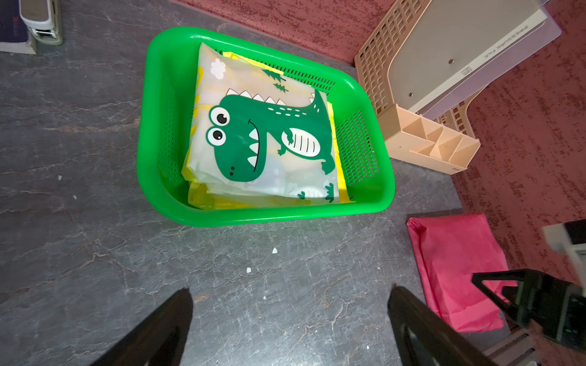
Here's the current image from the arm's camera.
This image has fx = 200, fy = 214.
Range to the folded raincoat @ x=263, y=136?
A: 0.17 m
B: 0.30 m
B
How far off is the red cloth @ x=453, y=263 from whoever took this picture?
A: 0.11 m
B: 0.22 m
C: 0.90 m
D: 0.44 m
D
Looking at this photo, would you say the green basket @ x=145, y=142 is nearer to the camera than point x=122, y=163?
A: Yes
B: No
A
